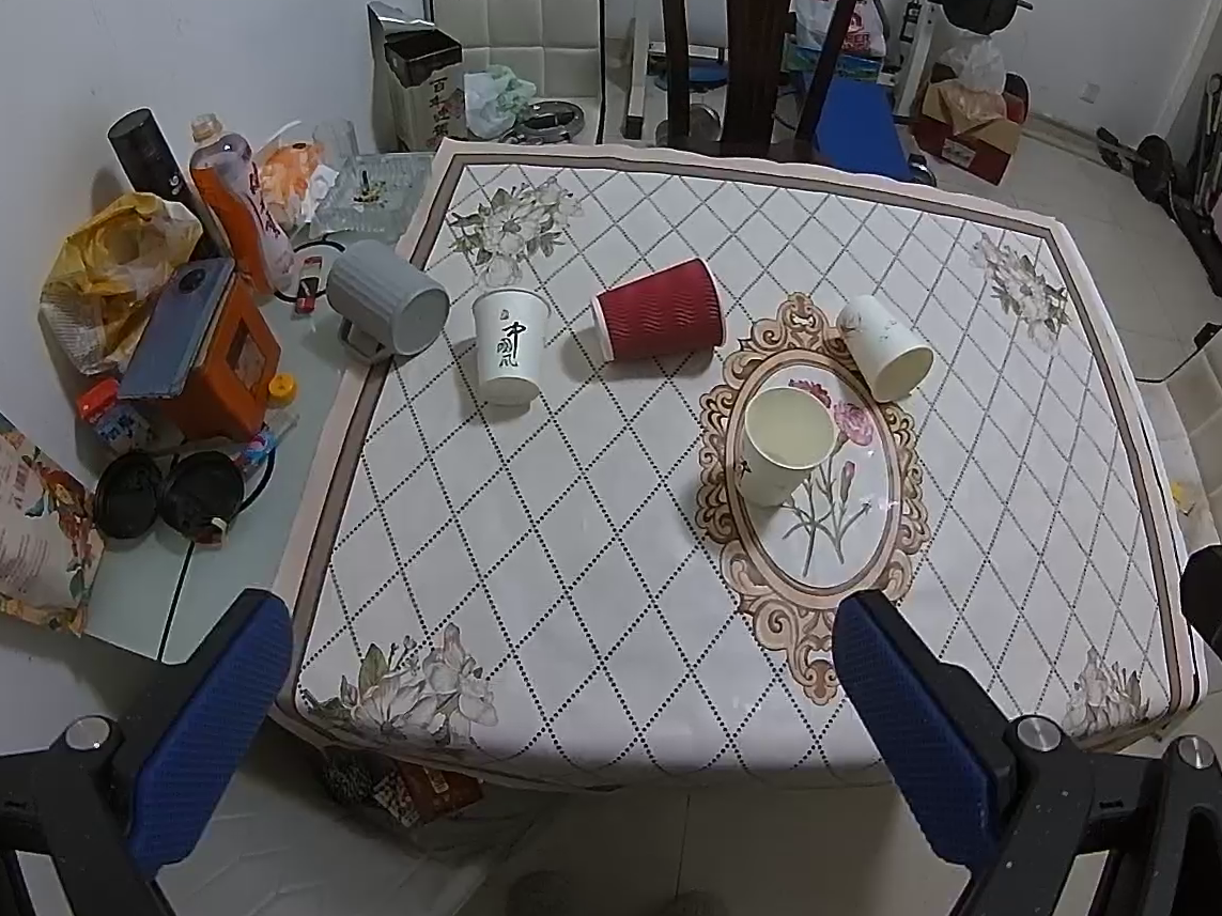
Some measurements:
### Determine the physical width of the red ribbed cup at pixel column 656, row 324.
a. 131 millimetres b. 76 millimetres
b. 76 millimetres

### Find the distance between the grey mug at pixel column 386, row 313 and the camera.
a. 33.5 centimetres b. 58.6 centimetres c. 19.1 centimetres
b. 58.6 centimetres

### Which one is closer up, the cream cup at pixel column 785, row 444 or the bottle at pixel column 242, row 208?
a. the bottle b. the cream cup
b. the cream cup

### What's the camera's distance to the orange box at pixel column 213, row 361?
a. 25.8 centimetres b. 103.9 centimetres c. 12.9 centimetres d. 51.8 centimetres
d. 51.8 centimetres

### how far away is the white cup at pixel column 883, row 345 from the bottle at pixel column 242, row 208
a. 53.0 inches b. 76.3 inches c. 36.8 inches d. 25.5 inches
d. 25.5 inches

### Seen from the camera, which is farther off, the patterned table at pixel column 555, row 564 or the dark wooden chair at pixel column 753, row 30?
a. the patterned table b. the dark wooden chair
b. the dark wooden chair

